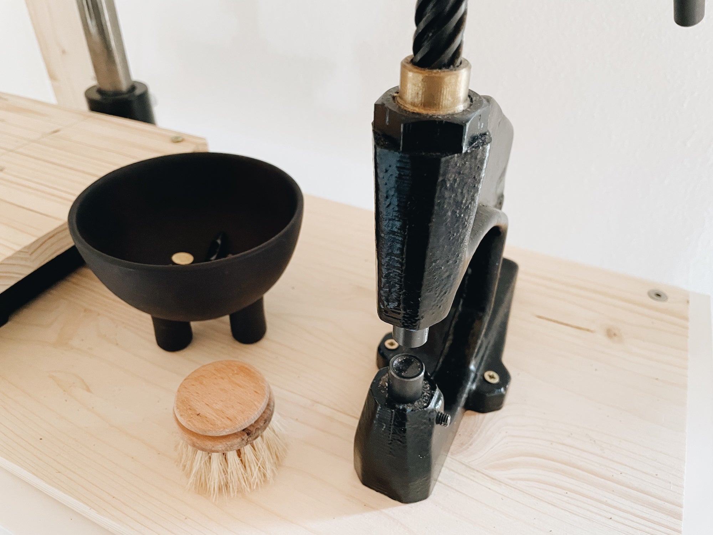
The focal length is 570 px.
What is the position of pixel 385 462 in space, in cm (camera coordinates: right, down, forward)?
(2, 12, 34)

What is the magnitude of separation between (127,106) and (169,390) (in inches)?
15.4

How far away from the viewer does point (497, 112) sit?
29 cm

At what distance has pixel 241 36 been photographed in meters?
0.73

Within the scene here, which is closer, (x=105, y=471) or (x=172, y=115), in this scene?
(x=105, y=471)

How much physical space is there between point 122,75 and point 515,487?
0.60 m

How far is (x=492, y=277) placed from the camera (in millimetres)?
417

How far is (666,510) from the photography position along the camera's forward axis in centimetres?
36

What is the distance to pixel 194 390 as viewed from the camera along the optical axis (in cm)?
35

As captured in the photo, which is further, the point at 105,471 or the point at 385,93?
the point at 105,471

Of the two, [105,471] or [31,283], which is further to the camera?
[31,283]

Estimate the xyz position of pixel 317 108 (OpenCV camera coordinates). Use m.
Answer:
(-0.05, -0.21, 0.74)

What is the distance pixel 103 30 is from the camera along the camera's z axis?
0.61 meters

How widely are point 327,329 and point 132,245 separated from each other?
7.0 inches

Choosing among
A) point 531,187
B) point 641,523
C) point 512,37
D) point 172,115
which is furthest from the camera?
point 172,115

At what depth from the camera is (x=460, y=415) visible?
0.40 metres

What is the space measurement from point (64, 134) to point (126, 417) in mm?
363

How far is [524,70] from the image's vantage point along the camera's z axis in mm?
615

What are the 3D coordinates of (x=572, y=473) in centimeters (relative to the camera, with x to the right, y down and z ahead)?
(14, 14, 38)

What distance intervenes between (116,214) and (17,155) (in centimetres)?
21

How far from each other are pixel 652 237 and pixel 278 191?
18.2 inches

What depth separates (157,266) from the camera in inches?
13.5

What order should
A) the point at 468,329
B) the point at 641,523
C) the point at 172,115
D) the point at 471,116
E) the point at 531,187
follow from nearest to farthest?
the point at 471,116
the point at 641,523
the point at 468,329
the point at 531,187
the point at 172,115
